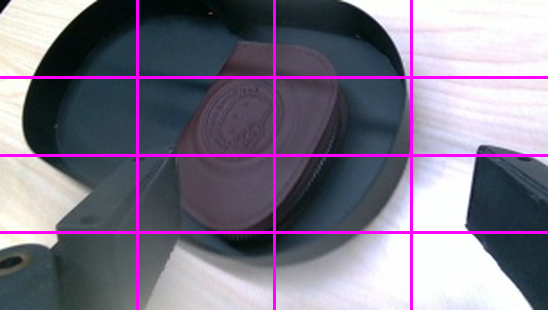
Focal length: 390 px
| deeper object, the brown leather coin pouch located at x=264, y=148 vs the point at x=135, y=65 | the point at x=135, y=65 |
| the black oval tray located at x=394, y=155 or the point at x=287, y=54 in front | the black oval tray located at x=394, y=155 |
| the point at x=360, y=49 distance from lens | 8.8 in |
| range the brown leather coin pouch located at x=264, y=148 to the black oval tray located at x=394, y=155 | 2.5 in |
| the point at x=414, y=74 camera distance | 8.2 in |
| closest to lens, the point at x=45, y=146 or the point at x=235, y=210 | the point at x=235, y=210 |
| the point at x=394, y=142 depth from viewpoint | 6.5 in |
